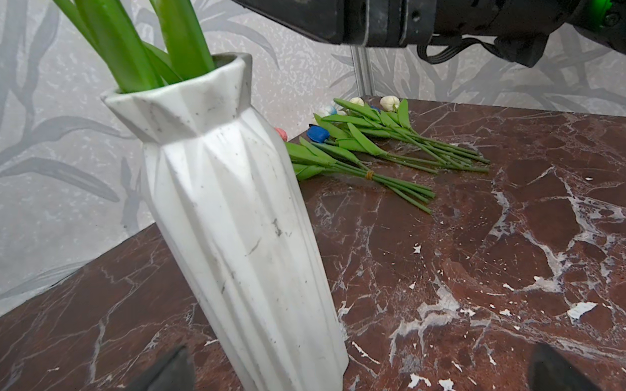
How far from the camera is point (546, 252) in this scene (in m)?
0.320

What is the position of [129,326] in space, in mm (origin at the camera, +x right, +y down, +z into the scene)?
(-194, 131, 409)

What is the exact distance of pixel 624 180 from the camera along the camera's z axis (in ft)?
1.201

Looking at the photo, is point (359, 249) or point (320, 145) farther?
point (320, 145)

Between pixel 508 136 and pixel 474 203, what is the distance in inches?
7.37

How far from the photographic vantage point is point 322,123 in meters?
0.644

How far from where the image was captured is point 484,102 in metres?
0.683

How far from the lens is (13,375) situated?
1.313 feet

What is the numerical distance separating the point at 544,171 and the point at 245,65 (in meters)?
0.433

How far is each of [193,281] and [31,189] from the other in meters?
0.443

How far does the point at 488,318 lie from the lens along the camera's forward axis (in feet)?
0.940

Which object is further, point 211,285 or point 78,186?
point 78,186

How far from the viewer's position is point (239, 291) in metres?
0.198

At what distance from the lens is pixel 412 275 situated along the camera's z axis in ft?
1.149

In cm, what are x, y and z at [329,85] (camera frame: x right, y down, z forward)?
(4.7, -25.8, 82.8)

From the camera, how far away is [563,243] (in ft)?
1.059

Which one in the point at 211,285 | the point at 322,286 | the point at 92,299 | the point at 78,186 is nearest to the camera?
the point at 211,285

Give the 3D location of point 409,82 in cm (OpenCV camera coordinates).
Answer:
(24.1, -26.3, 79.6)

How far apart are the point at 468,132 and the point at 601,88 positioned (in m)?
0.247

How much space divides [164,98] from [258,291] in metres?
0.107

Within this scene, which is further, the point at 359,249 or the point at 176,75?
the point at 359,249

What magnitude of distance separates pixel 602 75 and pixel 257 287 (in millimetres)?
667

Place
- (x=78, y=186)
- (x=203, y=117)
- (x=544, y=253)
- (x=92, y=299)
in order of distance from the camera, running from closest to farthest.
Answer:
1. (x=203, y=117)
2. (x=544, y=253)
3. (x=92, y=299)
4. (x=78, y=186)
